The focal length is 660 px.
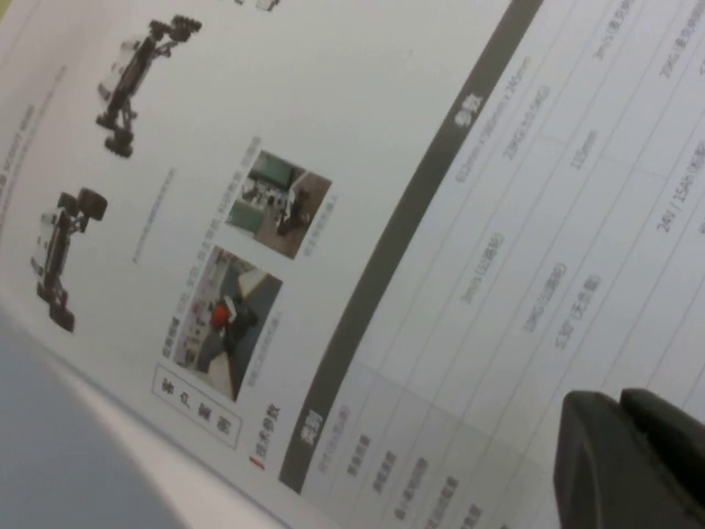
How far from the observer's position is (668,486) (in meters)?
0.080

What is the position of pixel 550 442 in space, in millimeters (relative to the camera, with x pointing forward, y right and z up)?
(147, 44, -37)

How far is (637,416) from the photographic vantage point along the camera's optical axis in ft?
0.325

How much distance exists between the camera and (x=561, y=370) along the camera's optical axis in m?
0.147

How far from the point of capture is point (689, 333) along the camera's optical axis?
13.9cm

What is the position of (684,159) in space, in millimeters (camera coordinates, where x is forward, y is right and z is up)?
(147, 74, 25)

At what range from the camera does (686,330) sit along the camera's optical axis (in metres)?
0.139

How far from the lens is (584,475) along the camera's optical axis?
0.318ft

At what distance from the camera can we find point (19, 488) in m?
0.186

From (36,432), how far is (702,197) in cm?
17.8

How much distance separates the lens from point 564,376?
0.147 metres

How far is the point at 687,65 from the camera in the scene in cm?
15.2

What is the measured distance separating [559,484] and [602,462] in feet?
0.100

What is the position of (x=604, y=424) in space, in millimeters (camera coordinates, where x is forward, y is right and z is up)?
(96, 37, -22)
